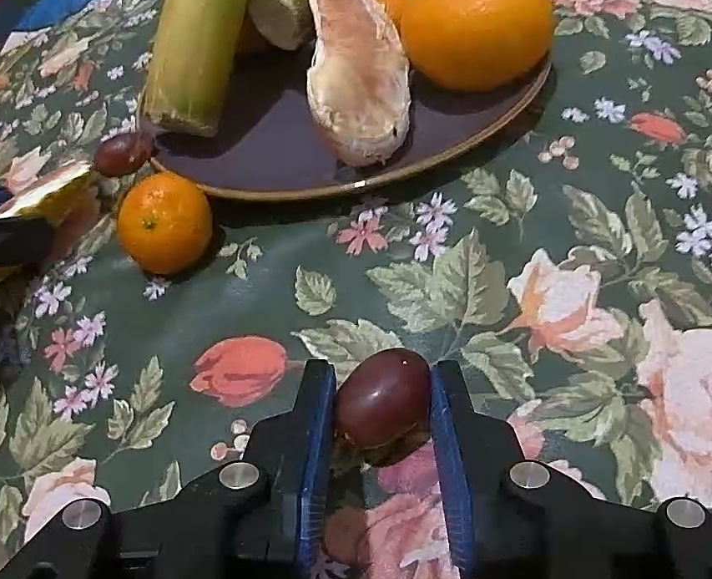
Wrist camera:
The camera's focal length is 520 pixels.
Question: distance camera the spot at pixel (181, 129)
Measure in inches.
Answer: It's 7.9in away.

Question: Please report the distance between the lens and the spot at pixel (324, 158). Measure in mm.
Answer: Its depth is about 188mm.

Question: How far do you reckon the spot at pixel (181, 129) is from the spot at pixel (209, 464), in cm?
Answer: Best guess: 13.8cm.

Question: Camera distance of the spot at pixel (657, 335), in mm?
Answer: That's 131mm.

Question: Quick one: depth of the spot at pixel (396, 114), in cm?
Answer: Depth: 17.7cm.

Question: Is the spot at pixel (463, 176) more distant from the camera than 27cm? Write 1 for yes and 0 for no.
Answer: 0

